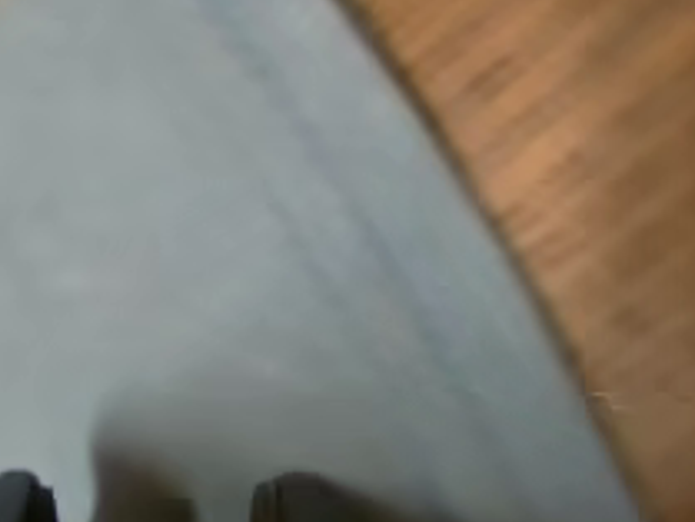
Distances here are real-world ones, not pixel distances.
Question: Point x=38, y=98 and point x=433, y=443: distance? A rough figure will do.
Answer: 0.05 metres

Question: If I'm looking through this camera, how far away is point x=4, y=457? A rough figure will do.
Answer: 0.12 metres

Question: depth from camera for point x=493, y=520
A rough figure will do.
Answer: 0.10 metres

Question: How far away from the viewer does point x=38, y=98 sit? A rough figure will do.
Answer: 0.11 metres

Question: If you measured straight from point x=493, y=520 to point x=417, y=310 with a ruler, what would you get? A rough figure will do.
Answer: 0.02 metres

